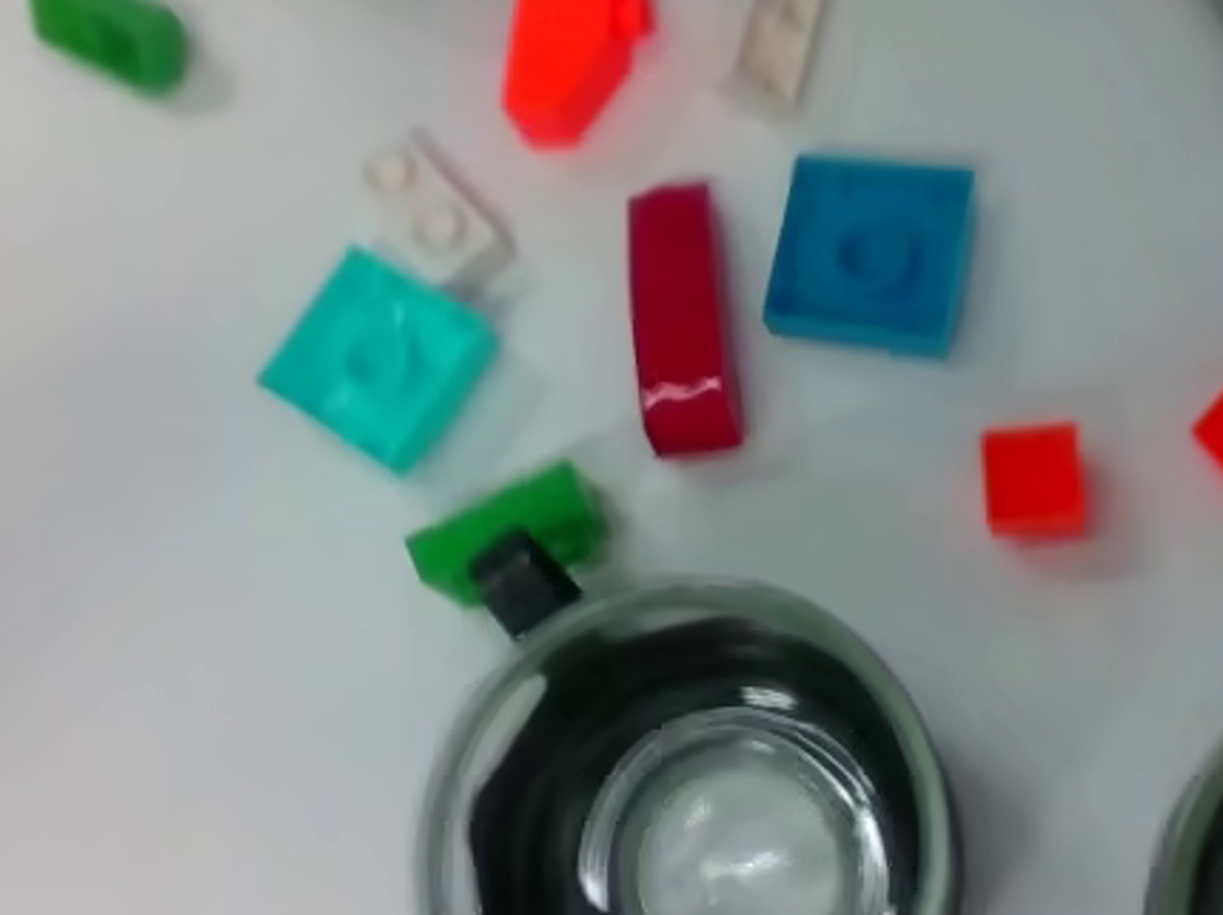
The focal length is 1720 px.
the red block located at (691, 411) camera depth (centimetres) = 29.2
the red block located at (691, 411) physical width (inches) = 0.6
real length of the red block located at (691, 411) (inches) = 2.0
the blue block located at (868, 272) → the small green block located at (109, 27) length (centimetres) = 16.3
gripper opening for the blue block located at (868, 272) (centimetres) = 3.2
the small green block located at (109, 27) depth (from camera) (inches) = 13.6
